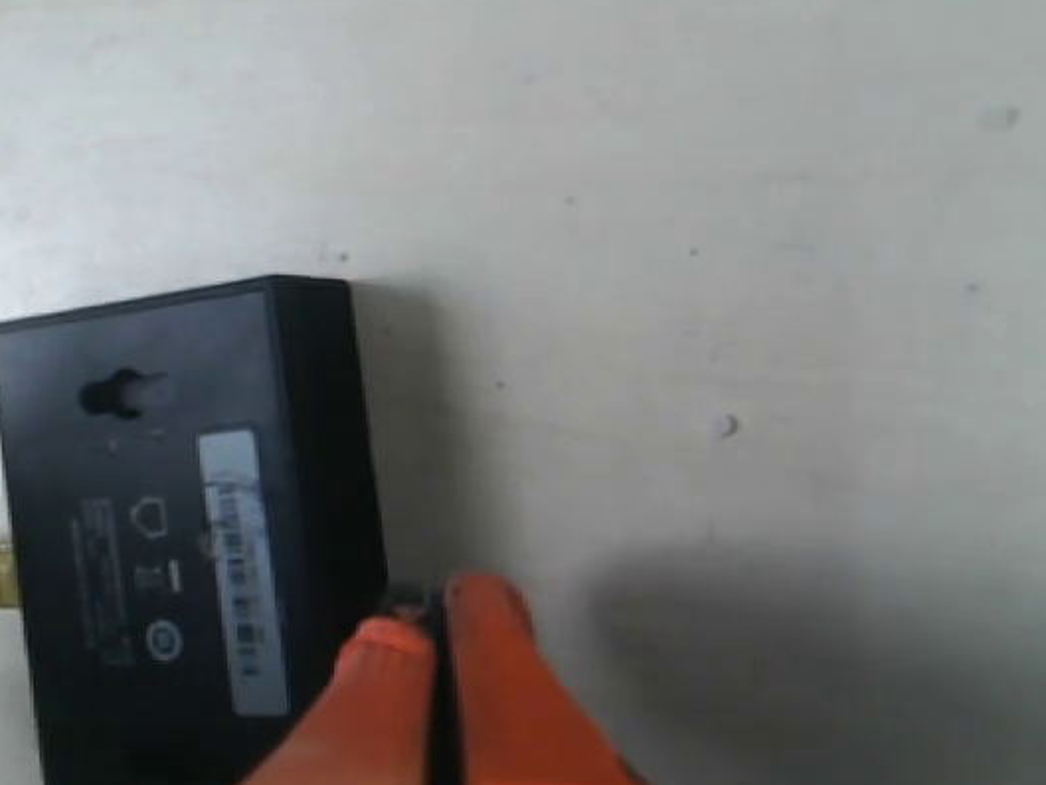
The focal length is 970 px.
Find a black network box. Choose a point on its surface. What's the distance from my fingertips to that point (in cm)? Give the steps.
Where the fingertips would meet: at (445, 650), depth ≈ 12.0 cm
Black network box: at (186, 432), depth ≈ 13.7 cm
Forward = object depth − fingertip depth = 13.7 − 12.0 = 1.7 cm
Right of the fingertips ≈ -3.6 cm
Down from the fingertips ≈ -2.6 cm
Straight-line distance = √(forward² + right² + down²) = √(1.7² + (-3.6)² + (-2.6)²) = 4.8 cm
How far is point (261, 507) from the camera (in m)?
0.134
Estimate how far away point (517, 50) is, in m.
0.140
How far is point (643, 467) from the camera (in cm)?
13.8
